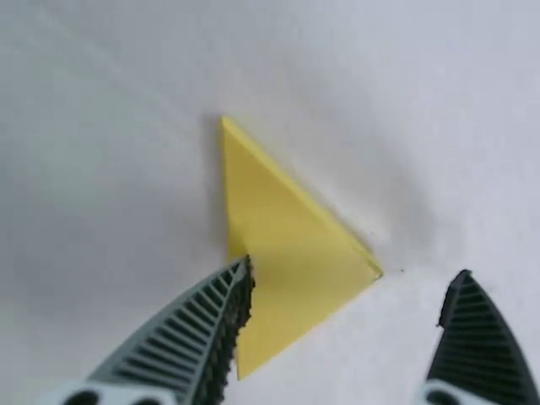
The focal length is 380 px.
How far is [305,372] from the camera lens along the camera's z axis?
0.143 m

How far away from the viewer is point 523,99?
0.101 meters

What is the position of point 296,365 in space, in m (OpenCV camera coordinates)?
(0.010, 0.060, 0.141)

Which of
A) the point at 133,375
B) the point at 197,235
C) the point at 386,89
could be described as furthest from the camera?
the point at 197,235

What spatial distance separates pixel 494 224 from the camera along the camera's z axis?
116 millimetres

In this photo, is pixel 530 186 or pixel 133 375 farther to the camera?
pixel 530 186

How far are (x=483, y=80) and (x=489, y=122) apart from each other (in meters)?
0.012

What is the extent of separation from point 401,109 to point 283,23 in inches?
1.51

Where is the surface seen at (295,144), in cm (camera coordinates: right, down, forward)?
(0.8, -1.7, 11.0)

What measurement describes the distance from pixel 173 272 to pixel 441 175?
0.296 ft

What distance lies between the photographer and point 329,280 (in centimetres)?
12.5

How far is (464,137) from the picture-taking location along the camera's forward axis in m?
0.106

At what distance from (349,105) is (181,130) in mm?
48

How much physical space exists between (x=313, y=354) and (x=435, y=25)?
111 millimetres

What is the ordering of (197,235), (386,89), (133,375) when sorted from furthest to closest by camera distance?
(197,235) > (386,89) > (133,375)

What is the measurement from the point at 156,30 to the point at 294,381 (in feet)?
0.416

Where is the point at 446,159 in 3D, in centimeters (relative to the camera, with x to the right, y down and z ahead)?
(5.0, -1.2, 10.9)

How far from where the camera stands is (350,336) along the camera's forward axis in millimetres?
135

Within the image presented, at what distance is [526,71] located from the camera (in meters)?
0.098

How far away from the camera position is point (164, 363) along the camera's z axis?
84 mm

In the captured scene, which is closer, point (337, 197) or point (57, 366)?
point (337, 197)

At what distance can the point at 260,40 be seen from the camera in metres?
0.099
